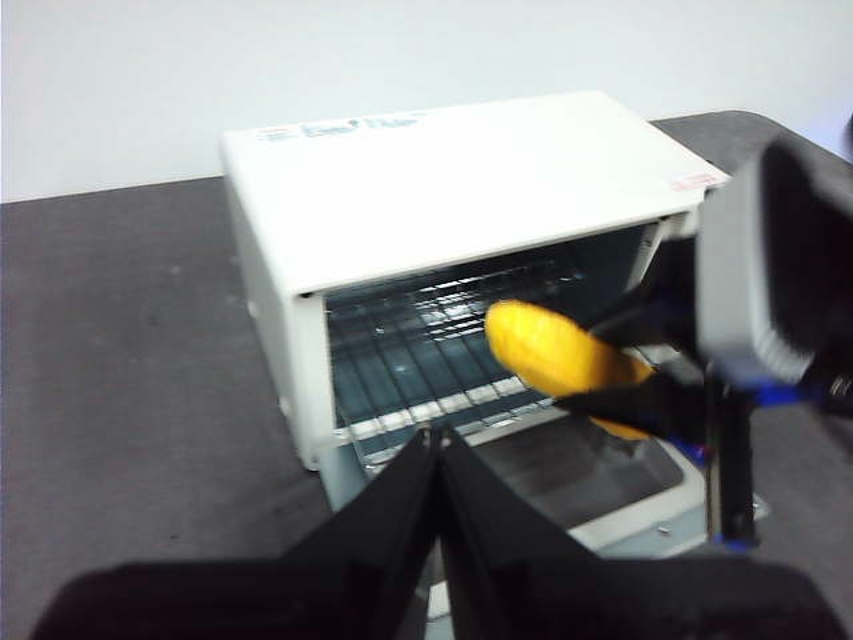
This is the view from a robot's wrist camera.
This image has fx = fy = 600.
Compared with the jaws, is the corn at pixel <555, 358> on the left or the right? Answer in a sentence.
Pretty sure it's right.
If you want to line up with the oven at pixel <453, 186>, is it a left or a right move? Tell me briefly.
Right!
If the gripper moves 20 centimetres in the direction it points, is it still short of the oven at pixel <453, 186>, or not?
Yep.
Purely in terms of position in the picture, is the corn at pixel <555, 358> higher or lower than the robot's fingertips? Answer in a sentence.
In the picture, the corn at pixel <555, 358> appears higher than the robot's fingertips.
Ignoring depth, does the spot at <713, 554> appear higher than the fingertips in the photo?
Nope.
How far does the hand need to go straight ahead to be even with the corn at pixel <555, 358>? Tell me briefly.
About 18.5 centimetres.
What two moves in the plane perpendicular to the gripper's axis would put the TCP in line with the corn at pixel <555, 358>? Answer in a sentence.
The gripper should go 6.1 centimetres right and 5.8 centimetres down.
